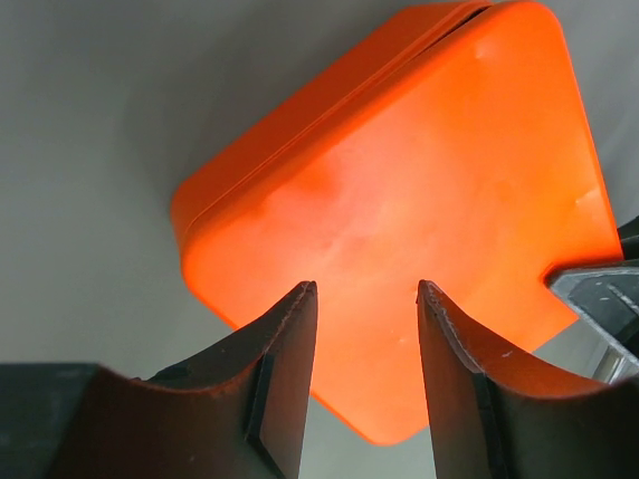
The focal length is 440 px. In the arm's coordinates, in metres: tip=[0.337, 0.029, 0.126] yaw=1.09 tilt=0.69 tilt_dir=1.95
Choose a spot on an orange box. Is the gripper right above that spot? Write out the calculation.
Orange box: at (432, 159)
Going straight down, the gripper lands at: (323, 252)
Error right in the image ≈ 0.045 m
Error up in the image ≈ 0.036 m
Image right, in the arm's axes = (cos(yaw), sin(yaw)) = (cos(1.09), sin(1.09)) = (0.462, 0.887)
Image up, in the arm's axes = (-sin(yaw), cos(yaw)) = (-0.887, 0.462)
Move = error right × image right + error up × image up = 0.045 × (0.462, 0.887) + 0.036 × (-0.887, 0.462) = (-0.011, 0.057) m
Target = tip + move = (0.337, 0.029) + (-0.011, 0.057) = (0.326, 0.086) m
Length of the move = √((-0.011)² + 0.057²) = 0.058 m
Lined up (within 0.02 m)? 0.058 ≥ 0.02, so no
